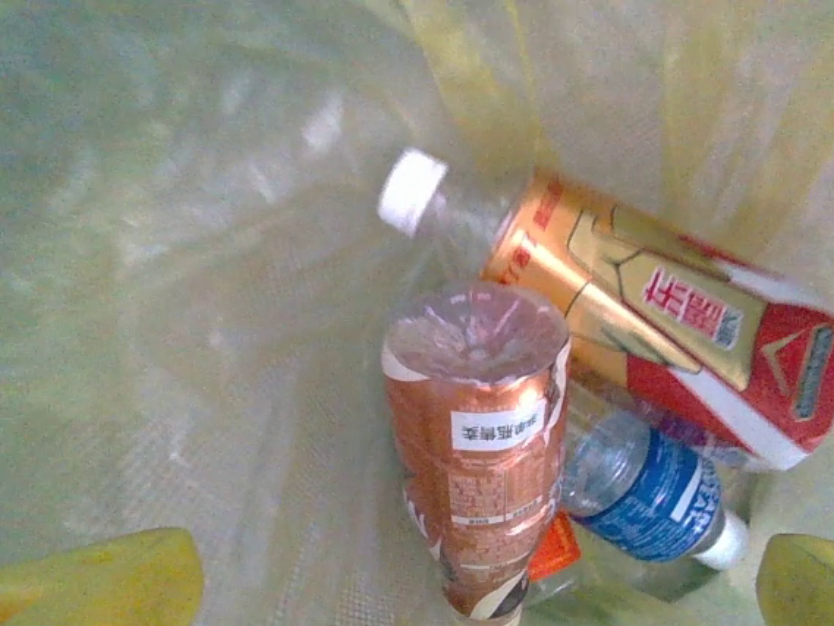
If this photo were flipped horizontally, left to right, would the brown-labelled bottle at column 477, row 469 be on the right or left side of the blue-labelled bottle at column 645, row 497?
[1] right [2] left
1
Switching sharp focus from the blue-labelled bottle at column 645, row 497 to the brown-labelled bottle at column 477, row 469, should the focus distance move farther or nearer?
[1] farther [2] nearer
2
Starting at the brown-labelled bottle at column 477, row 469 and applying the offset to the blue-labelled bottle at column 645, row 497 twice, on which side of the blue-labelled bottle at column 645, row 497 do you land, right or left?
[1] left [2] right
2
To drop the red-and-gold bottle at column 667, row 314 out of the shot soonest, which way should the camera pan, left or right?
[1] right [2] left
2
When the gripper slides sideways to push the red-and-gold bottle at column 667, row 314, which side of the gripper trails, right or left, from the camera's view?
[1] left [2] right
1
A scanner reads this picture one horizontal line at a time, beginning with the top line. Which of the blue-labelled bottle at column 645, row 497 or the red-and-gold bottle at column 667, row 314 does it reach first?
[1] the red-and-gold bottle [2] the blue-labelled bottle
1
